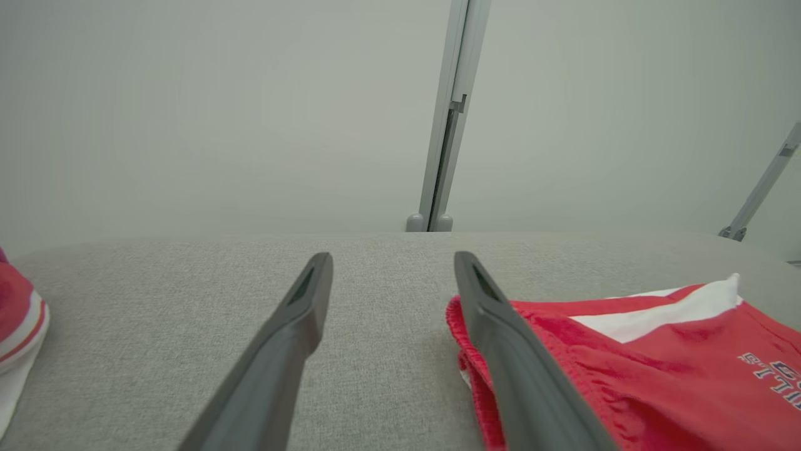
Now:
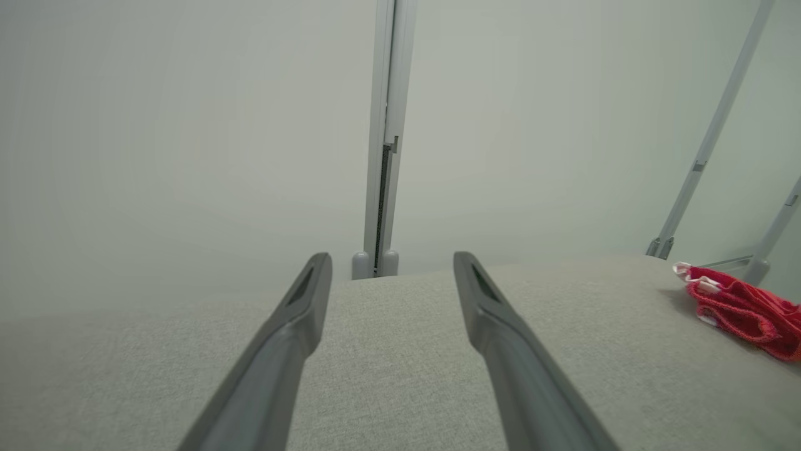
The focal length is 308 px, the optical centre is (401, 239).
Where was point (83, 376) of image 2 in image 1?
[193, 281]
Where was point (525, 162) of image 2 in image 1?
[595, 131]
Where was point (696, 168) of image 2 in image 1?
[783, 152]
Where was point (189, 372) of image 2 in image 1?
[286, 286]
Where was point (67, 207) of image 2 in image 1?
[155, 147]
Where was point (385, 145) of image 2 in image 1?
[452, 104]
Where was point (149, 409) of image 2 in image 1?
[256, 311]
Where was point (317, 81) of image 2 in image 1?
[391, 33]
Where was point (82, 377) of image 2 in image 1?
[192, 282]
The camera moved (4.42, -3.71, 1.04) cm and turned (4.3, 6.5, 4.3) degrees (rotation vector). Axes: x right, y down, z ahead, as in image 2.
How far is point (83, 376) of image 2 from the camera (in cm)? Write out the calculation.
Match in image 1: (193, 281)
Lens distortion: too large to triangulate
Depth ≈ 22.5 cm
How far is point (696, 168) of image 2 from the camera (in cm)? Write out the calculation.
Match in image 1: (783, 152)
Lens distortion: too large to triangulate
Depth ≈ 93.4 cm
